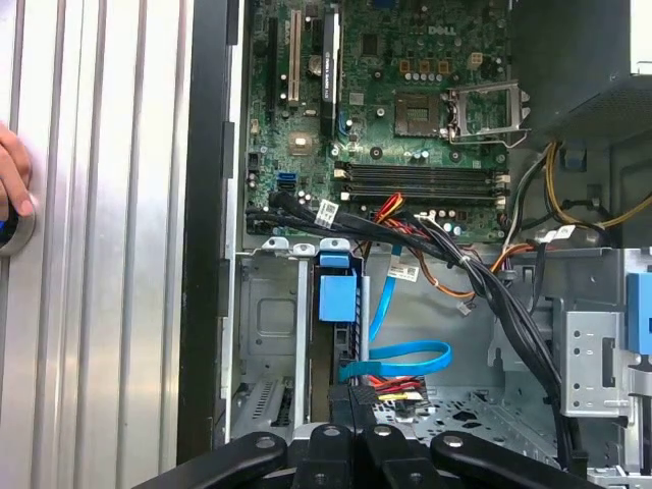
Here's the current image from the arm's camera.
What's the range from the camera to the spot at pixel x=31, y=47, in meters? 0.396
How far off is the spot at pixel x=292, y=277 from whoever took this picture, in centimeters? 38.8
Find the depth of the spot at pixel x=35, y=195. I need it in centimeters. 39.1
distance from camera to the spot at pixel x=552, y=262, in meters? 0.303
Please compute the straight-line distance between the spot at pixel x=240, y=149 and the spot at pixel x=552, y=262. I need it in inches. 10.4
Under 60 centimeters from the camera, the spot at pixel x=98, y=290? yes
